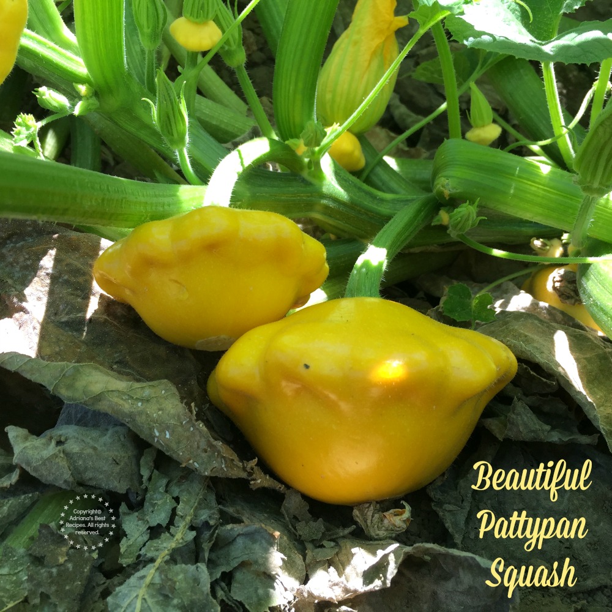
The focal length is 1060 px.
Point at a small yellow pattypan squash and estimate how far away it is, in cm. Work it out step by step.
Pixel: (360, 395)
Endpoints: (213, 403), (509, 380)
Size in the image = √((509 − 213)² + (403 − 380)²) = 297 px
Actual size ≈ 11.0 cm
Distance from the camera = focal length × actual size ÷ size in the image = 1060 × 11.0 ÷ 297 = 39.3 cm
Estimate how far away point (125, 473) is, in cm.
39.5
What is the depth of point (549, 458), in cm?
44.5
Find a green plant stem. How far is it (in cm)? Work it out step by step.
Pixel: (448, 79)
Endpoints: (439, 22), (457, 137)
Size in the image = √((457 − 439)² + (137 − 22)²) = 116 px
Actual size ≈ 5.5 cm
Distance from the camera = focal length × actual size ÷ size in the image = 1060 × 5.5 ÷ 116 = 50.3 cm
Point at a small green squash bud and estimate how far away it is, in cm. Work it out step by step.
Pixel: (171, 113)
Endpoints: (160, 69), (179, 149)
Size in the image = √((179 − 160)² + (149 − 69)²) = 82 px
Actual size ≈ 3.2 cm
Distance from the camera = focal length × actual size ÷ size in the image = 1060 × 3.2 ÷ 82 = 41.4 cm
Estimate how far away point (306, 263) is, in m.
0.424
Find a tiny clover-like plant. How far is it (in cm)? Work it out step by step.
Pixel: (467, 305)
Endpoints: (442, 297), (494, 314)
Size in the image = √((494 − 442)² + (314 − 297)²) = 55 px
Actual size ≈ 2.5 cm
Distance from the camera = focal length × actual size ÷ size in the image = 1060 × 2.5 ÷ 55 = 48.2 cm
